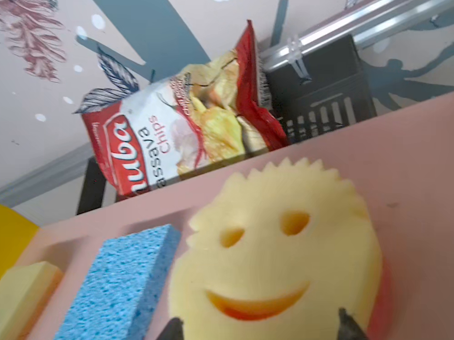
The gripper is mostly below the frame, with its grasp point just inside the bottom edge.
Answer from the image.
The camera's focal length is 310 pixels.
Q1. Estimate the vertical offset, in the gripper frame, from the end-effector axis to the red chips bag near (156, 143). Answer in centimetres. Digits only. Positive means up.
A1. -5.6

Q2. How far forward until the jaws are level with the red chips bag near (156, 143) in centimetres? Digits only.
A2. 25.9

